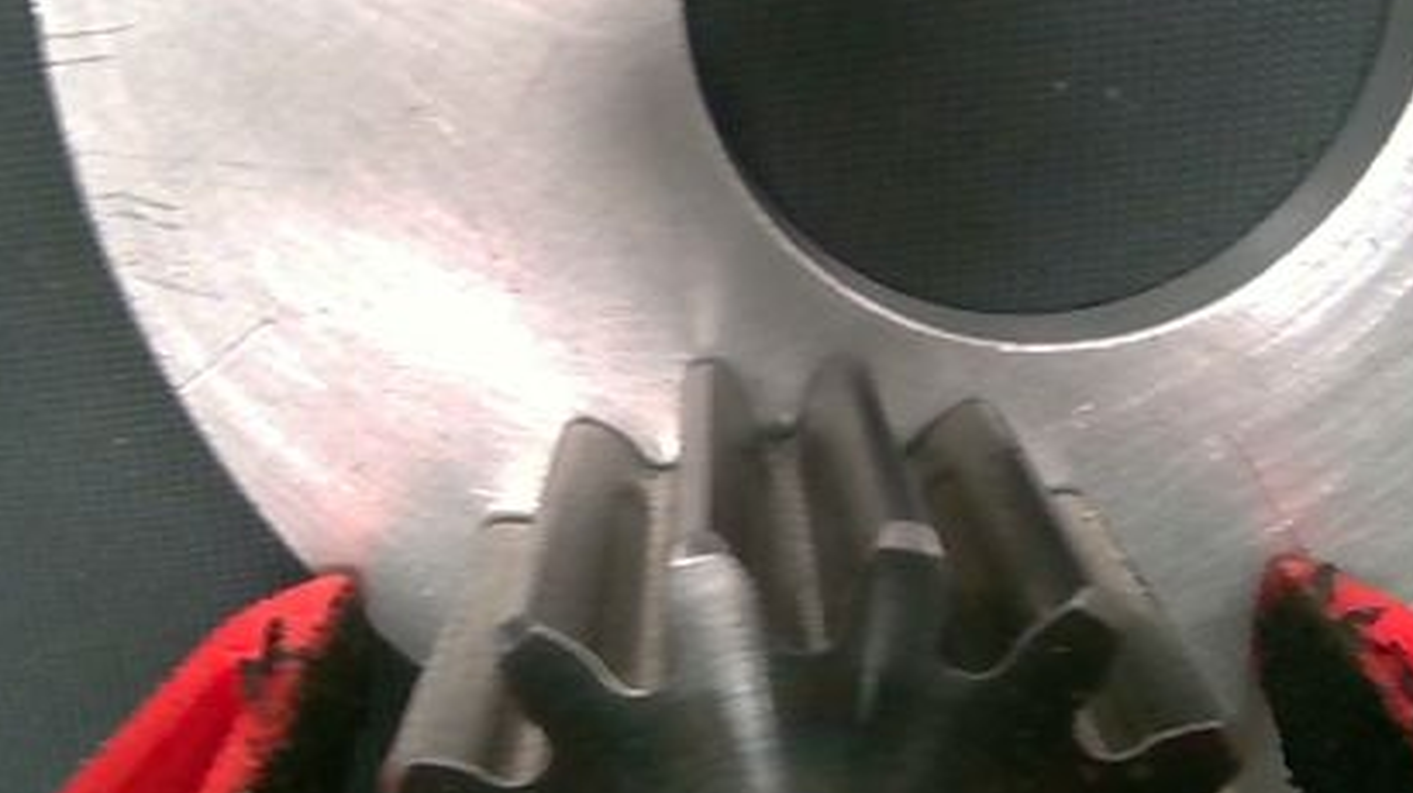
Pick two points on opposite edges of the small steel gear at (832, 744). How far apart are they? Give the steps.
Physical size ≈ 4.7 cm
Endpoints: (394, 744), (1228, 744)
Apparent size = 1228 - 394 = 834 px
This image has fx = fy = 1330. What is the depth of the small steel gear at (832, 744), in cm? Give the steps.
Distance = focal length × physical size / apparent size = 1330 × 4.7 / 834 = 7.5 cm
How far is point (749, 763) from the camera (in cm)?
7.4
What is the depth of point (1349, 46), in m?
0.095
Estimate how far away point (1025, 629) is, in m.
0.073
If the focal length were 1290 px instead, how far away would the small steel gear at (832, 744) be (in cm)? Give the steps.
Distance = focal length × physical size / apparent size = 1290 × 4.7 / 834 = 7.3 cm
